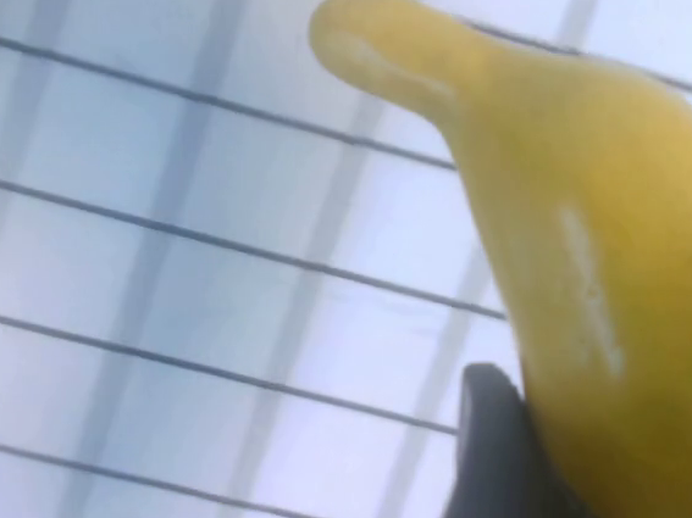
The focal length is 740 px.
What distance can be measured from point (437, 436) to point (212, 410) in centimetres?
7.5

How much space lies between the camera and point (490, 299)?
24.1 cm

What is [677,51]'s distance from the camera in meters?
0.233

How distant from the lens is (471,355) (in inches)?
9.58

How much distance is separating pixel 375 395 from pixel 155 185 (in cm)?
10.0

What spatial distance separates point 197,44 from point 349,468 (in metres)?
0.147

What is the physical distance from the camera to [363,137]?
0.778ft

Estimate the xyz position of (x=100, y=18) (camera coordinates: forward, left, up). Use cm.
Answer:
(24.1, 7.8, 7.6)

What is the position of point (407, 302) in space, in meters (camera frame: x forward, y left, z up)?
(0.242, -0.020, -0.014)

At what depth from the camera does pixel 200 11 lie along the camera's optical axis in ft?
0.785

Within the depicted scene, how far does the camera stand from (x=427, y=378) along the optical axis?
24.4cm

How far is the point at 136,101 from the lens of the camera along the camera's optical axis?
243 millimetres

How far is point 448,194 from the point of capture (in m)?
0.238

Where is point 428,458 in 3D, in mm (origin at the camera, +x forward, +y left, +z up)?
(247, -28, -67)

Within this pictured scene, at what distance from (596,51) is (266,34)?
103 millimetres

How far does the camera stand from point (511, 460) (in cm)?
8.3

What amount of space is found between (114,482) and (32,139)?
0.116 meters

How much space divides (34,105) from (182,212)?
0.059m
